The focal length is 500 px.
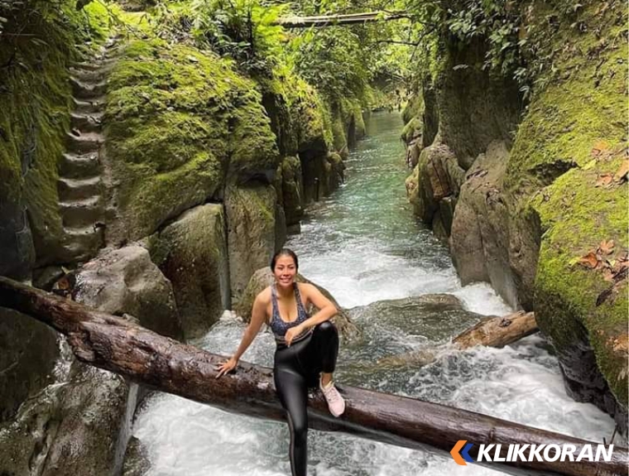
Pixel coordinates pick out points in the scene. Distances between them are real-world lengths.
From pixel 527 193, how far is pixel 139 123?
5808 millimetres

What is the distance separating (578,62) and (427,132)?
9085 mm

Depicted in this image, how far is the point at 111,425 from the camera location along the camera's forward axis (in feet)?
14.6

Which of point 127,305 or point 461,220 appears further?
point 461,220

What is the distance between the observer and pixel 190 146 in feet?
27.7

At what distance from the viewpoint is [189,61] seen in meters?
9.80

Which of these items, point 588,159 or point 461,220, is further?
point 461,220

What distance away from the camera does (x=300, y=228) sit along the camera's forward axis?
14.7 metres

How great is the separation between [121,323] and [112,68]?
595cm

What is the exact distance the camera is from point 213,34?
1122cm

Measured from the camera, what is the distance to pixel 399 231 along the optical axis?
13711 mm

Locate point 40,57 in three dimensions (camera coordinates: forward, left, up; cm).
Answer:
(705, 388, 255)

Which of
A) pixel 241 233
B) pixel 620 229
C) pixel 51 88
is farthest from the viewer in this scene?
pixel 241 233

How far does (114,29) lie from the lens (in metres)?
10.3

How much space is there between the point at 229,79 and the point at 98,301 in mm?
6267

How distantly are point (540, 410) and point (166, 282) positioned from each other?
4.65 m

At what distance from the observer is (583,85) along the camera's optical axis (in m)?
5.56

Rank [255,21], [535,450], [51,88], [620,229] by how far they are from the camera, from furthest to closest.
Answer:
1. [255,21]
2. [51,88]
3. [620,229]
4. [535,450]

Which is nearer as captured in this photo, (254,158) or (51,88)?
(51,88)

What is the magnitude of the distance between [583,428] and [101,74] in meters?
8.60

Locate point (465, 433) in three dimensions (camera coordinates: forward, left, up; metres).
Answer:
(3.19, -0.97, -1.25)

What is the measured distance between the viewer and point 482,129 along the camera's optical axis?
371 inches

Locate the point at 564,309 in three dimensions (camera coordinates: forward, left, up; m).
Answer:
(4.11, -2.05, -0.59)
